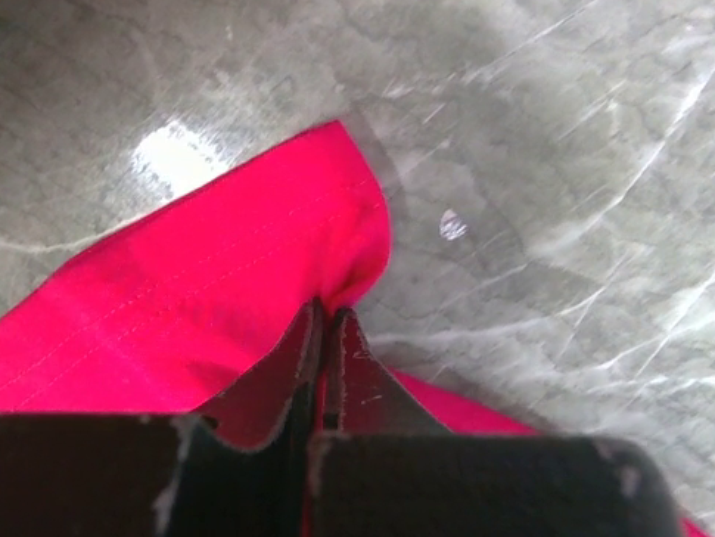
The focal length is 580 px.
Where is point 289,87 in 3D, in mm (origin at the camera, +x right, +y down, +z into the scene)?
(-16, -42, 132)

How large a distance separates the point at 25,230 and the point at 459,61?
11.6cm

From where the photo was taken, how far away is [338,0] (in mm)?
125

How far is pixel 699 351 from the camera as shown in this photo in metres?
0.15

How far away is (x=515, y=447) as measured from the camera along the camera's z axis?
0.110 ft

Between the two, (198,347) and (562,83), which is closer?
(562,83)

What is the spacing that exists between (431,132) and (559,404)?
3.33 inches

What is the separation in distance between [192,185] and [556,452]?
124mm

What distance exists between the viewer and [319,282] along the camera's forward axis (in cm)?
14.8

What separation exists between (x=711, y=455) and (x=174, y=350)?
6.12 inches

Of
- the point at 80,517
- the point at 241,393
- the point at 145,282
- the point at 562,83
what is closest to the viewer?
the point at 80,517

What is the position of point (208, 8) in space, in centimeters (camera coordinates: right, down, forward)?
(-3.3, -5.8, 12.6)

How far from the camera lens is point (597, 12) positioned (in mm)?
124

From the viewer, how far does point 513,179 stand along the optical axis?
13.9 cm

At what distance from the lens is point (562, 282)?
0.486ft

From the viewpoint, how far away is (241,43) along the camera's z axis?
129 mm

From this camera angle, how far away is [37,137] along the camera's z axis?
0.14 meters

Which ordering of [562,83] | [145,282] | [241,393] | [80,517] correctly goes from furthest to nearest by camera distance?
[145,282]
[562,83]
[241,393]
[80,517]

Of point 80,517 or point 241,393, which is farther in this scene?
point 241,393

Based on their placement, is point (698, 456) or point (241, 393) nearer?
point (241, 393)

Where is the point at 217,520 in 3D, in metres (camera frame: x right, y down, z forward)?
(-0.011, 0.020, 0.047)

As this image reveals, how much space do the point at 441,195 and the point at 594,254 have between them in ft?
0.14
